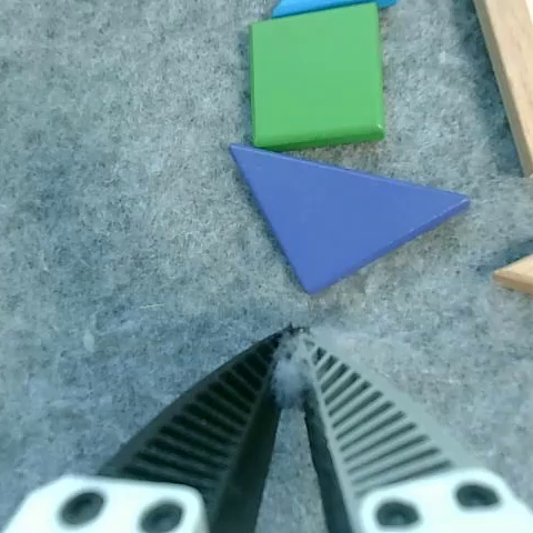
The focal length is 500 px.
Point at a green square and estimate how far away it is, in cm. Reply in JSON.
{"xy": [315, 61], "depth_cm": 13.1}
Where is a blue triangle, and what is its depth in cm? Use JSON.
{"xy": [335, 219], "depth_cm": 12.7}
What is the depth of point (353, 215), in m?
0.126
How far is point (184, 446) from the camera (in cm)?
8.8
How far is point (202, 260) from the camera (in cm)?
14.2
